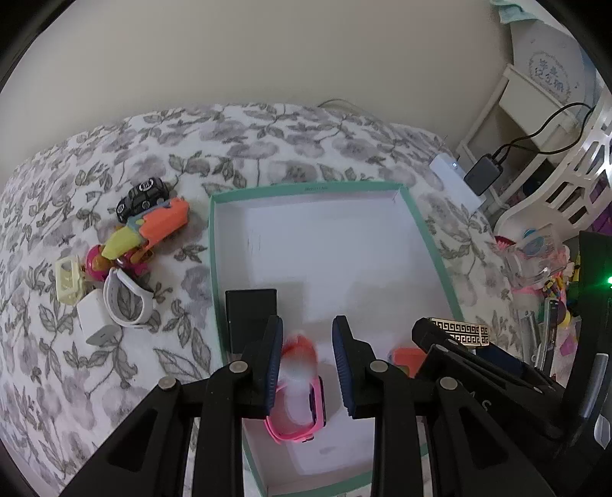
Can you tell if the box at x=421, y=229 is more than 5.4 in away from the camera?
yes

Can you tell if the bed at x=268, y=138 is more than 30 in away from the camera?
no

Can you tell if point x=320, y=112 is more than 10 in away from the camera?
yes

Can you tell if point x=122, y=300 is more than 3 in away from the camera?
yes

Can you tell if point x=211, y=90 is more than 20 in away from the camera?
no

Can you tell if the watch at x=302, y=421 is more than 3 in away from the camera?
yes

